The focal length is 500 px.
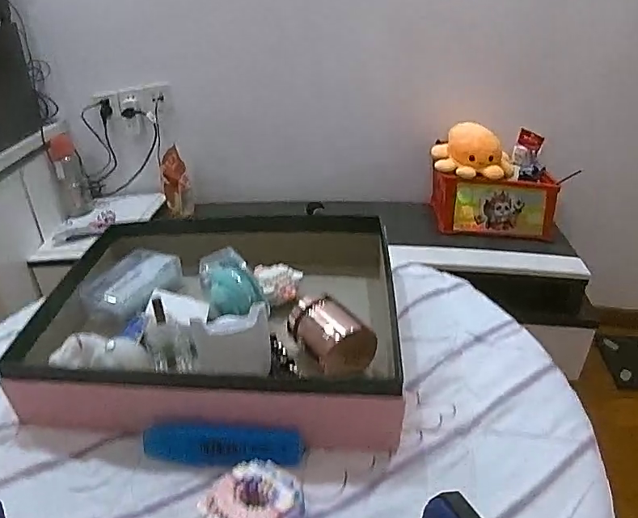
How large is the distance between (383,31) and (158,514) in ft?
4.274

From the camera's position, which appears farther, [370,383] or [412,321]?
[412,321]

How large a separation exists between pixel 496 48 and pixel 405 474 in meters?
1.299

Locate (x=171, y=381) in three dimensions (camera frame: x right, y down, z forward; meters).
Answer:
(-0.089, 0.074, 0.287)

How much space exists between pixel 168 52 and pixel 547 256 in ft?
3.766

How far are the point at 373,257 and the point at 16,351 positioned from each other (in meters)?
0.333

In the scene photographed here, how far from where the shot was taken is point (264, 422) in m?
0.295

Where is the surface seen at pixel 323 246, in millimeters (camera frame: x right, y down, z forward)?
(5, -12, 494)

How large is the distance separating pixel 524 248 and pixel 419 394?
39.39 inches

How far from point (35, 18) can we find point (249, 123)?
0.749 metres

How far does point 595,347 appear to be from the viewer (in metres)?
1.495

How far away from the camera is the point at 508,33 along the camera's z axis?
1231 mm

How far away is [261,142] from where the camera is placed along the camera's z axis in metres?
1.425

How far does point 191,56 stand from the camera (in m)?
1.311

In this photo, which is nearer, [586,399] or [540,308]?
[540,308]

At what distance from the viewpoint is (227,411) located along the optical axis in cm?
29.3

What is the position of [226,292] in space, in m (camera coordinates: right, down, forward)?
(-0.074, 0.026, 0.397)

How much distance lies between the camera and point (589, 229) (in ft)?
4.816

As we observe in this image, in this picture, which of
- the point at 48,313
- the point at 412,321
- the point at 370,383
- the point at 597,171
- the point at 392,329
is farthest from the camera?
the point at 597,171

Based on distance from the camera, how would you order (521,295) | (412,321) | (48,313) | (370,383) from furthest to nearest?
(521,295) → (412,321) → (48,313) → (370,383)

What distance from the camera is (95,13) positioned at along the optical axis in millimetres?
1240

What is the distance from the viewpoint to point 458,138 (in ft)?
3.973

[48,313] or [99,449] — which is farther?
[48,313]
